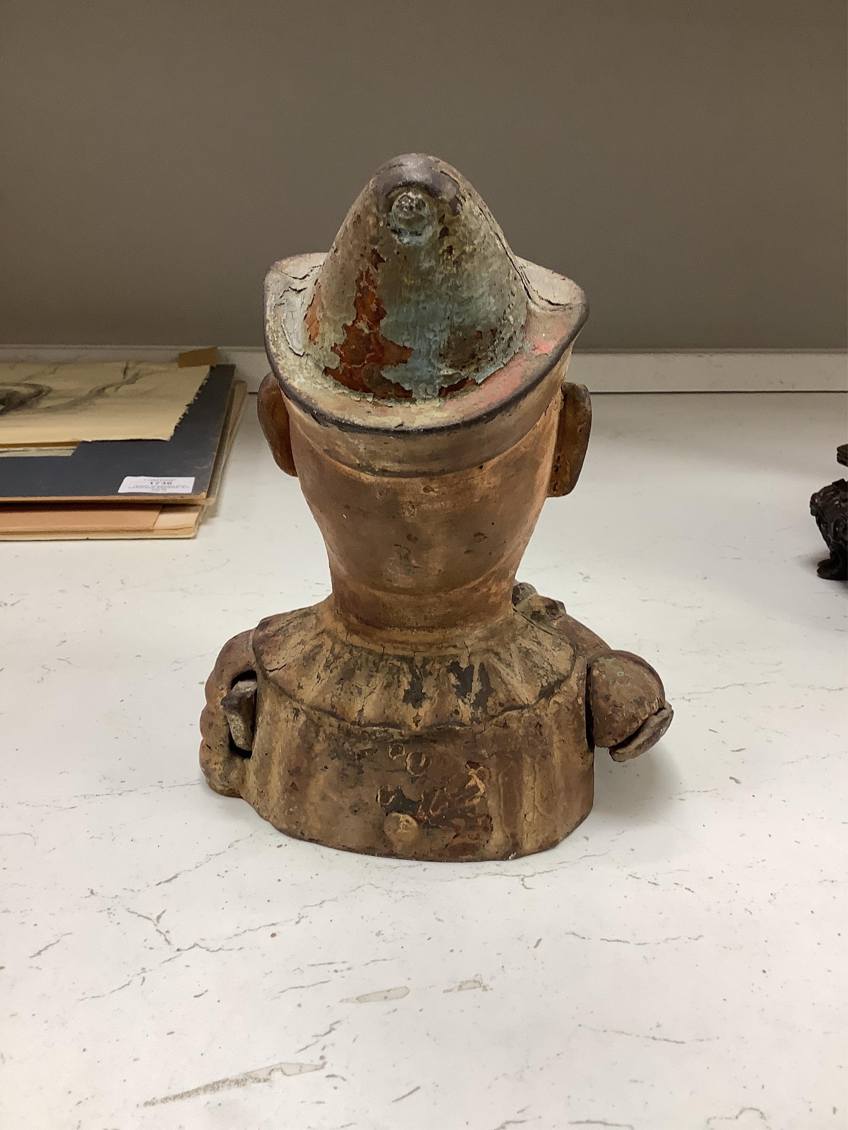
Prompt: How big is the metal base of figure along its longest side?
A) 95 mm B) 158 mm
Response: B) 158 mm

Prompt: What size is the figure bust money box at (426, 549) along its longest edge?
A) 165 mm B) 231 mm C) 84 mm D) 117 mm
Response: B) 231 mm

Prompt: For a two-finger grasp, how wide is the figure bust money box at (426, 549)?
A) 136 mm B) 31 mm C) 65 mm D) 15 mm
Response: A) 136 mm

